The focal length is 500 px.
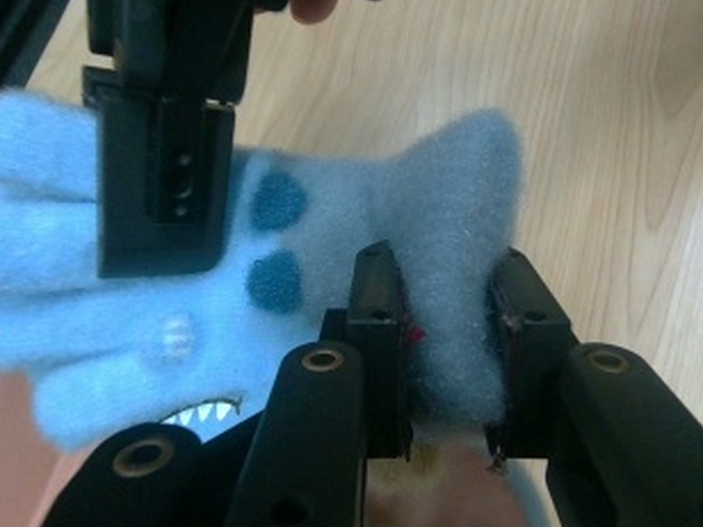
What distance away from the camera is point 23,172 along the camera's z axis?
0.10 metres

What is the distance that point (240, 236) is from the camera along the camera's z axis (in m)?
0.12

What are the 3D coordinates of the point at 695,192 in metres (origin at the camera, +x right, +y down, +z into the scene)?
(0.156, -0.032, 0.213)

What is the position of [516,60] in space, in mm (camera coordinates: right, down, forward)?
(92, -112, 267)

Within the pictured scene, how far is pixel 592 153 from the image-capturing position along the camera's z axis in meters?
0.24

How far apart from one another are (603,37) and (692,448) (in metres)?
0.26

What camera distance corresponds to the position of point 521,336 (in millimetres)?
66

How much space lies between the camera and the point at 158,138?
0.308ft

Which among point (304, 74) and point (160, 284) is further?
point (304, 74)

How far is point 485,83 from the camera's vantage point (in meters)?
0.27

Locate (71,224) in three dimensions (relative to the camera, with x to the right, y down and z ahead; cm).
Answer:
(-5.9, -0.8, 10.9)

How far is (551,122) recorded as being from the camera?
249 millimetres

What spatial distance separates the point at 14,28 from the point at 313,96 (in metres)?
1.83

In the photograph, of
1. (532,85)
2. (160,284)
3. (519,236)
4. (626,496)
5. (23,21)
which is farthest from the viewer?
(23,21)

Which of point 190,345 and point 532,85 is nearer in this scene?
point 190,345

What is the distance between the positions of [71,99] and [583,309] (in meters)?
0.40

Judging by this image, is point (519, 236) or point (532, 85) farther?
point (532, 85)

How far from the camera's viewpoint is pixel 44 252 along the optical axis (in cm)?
10.8

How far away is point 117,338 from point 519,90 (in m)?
0.23

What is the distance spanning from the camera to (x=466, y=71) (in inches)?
10.90

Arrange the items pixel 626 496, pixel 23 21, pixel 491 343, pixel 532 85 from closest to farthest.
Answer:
1. pixel 626 496
2. pixel 491 343
3. pixel 532 85
4. pixel 23 21

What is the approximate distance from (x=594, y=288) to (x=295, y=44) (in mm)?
244

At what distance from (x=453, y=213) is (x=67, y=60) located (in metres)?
0.45
